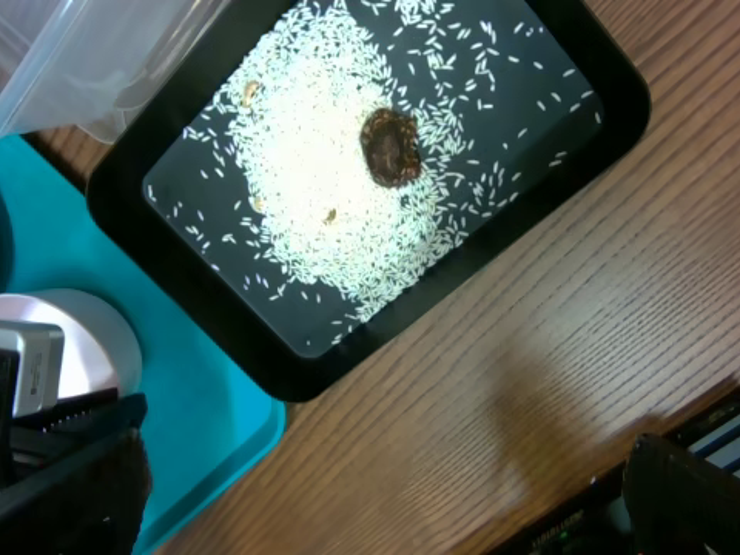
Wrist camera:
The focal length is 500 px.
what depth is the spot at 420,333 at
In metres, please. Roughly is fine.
0.34 metres
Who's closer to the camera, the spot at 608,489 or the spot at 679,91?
the spot at 679,91
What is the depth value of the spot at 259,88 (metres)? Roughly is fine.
0.30 metres
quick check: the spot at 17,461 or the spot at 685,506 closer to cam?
the spot at 685,506
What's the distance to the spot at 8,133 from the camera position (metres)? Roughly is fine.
0.24 metres
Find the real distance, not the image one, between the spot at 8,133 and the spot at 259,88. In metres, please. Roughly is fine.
0.13 metres
